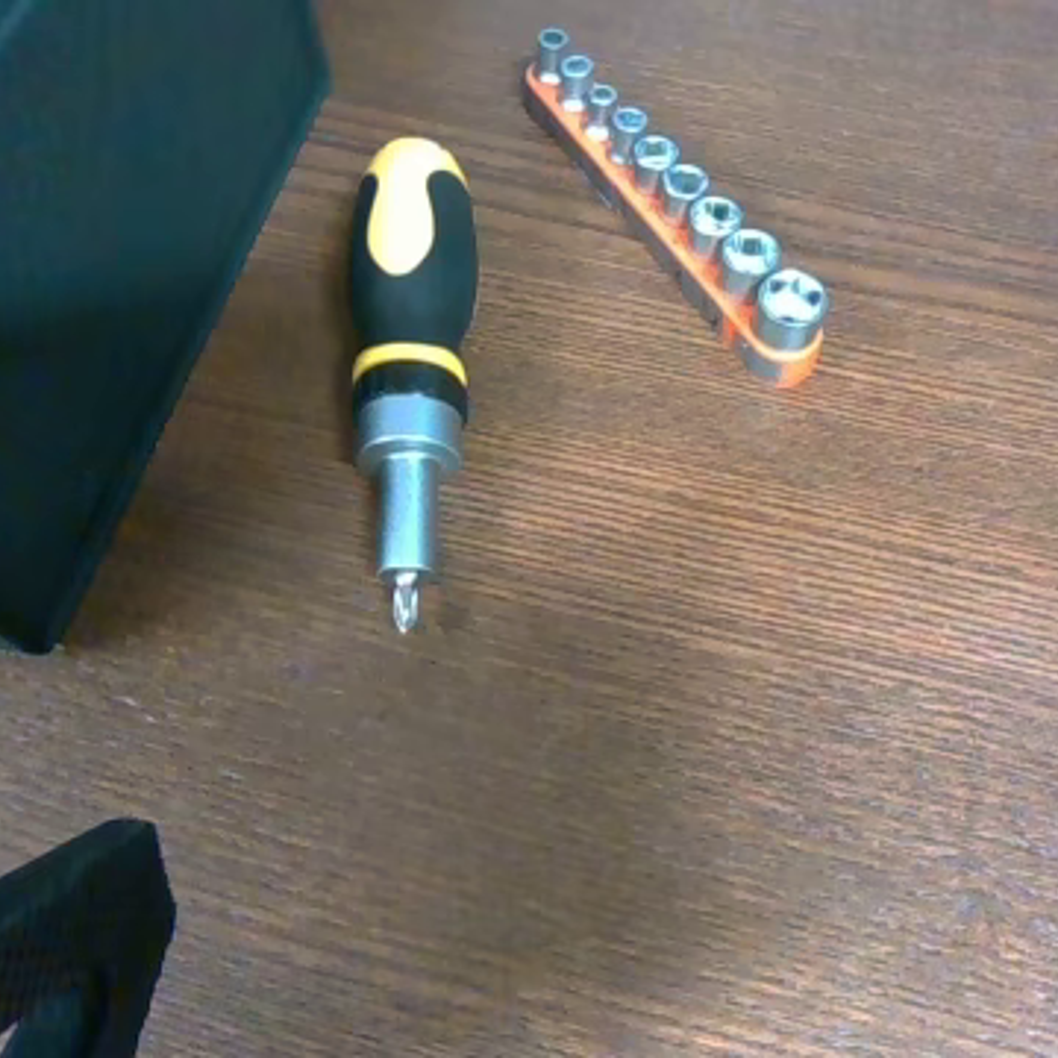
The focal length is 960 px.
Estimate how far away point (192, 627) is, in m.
0.20
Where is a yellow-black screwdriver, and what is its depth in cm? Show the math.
Pixel: (415, 233)
Endpoints: (354, 384), (465, 384)
Size in the image = 465 - 354 = 111 px
True size ~ 2.3 cm
Depth = focal length * true size / size in the image = 960 * 2.3 / 111 = 19.9 cm
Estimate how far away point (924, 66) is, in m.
0.29
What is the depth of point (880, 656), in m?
0.20
